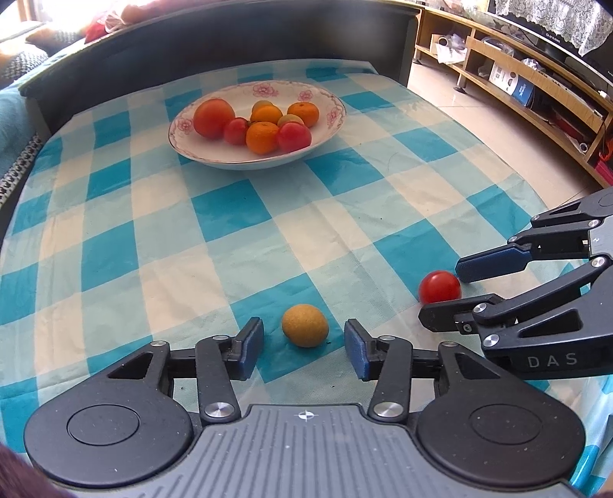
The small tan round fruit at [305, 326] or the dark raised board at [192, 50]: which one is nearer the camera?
The small tan round fruit

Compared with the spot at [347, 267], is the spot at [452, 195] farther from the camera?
Yes

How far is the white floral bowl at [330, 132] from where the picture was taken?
About 9.7 in

